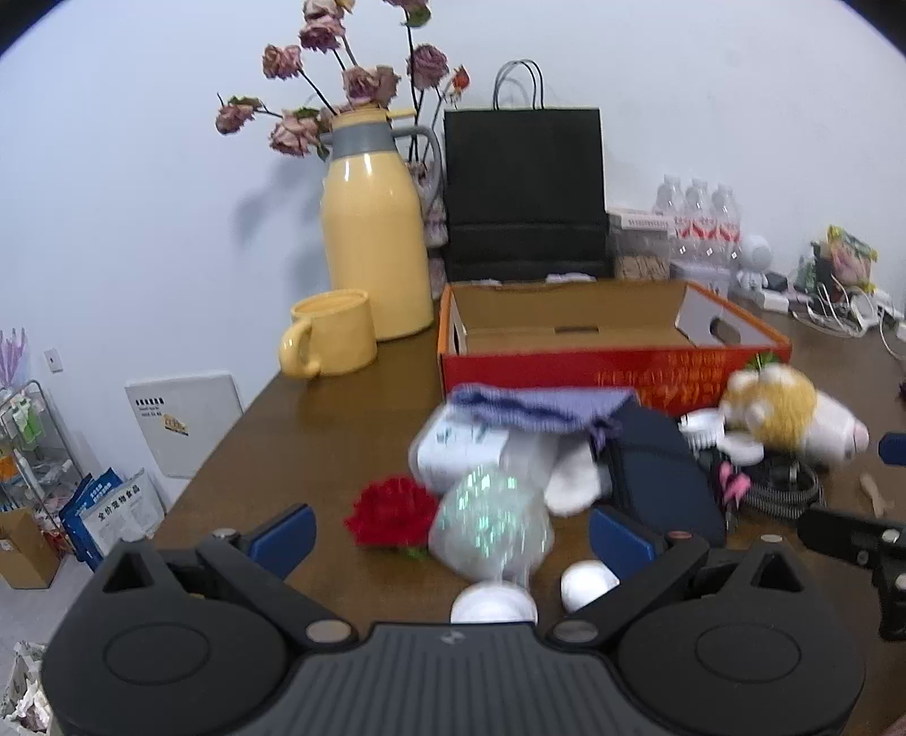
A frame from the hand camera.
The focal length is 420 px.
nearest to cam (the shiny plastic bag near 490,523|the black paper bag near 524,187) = shiny plastic bag
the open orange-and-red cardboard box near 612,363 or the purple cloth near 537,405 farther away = open orange-and-red cardboard box
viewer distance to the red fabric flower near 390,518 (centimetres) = 23
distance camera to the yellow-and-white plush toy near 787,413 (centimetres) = 23
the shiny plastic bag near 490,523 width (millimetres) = 58
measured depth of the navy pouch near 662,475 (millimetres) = 226
